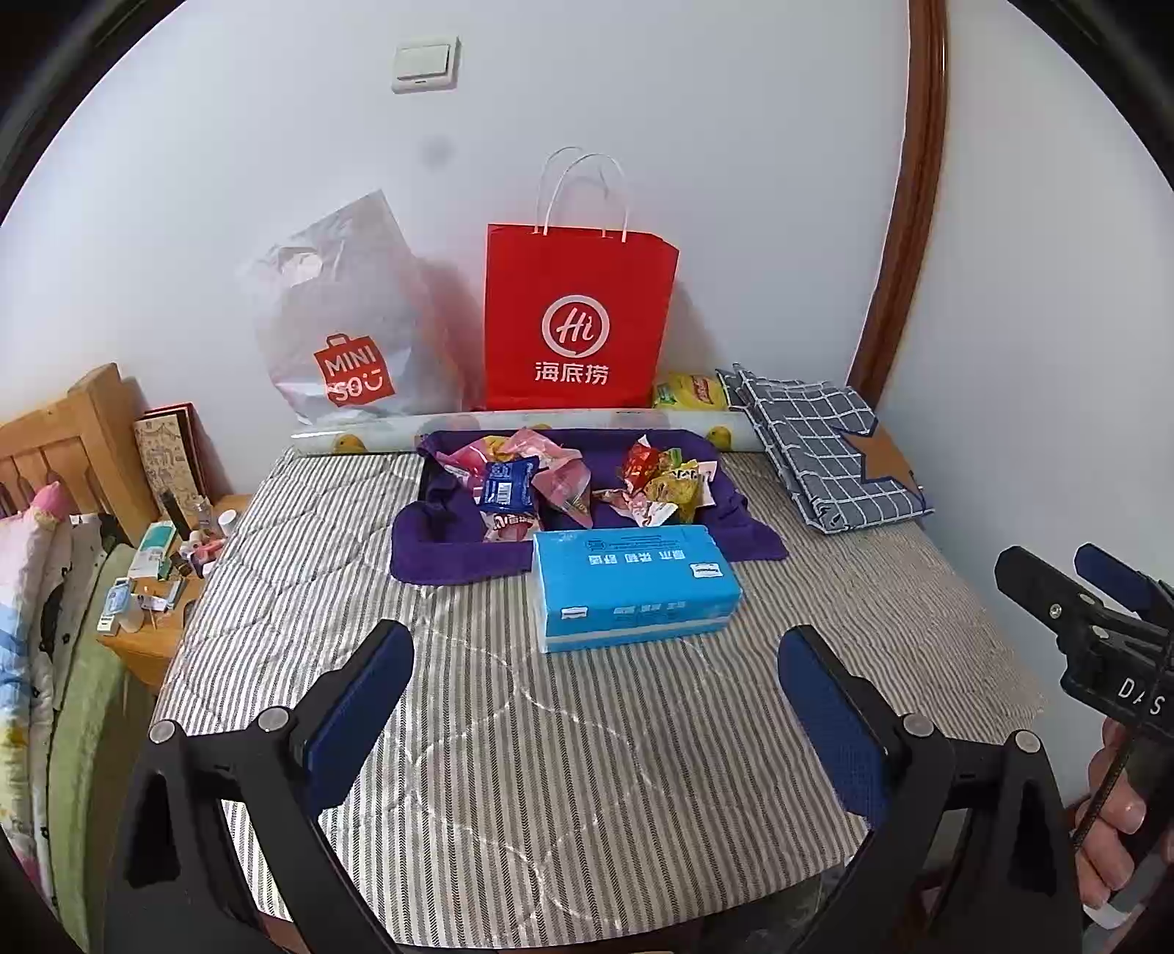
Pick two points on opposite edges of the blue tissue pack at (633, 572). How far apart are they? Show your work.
Real span: about 9.2 cm
Edges: (629, 529), (640, 640)
Span in the image = sqrt((640 - 629)^2 + (640 - 529)^2) = 112 px
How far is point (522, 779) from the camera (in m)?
0.25
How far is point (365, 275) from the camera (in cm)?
40.4
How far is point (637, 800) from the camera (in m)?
0.25
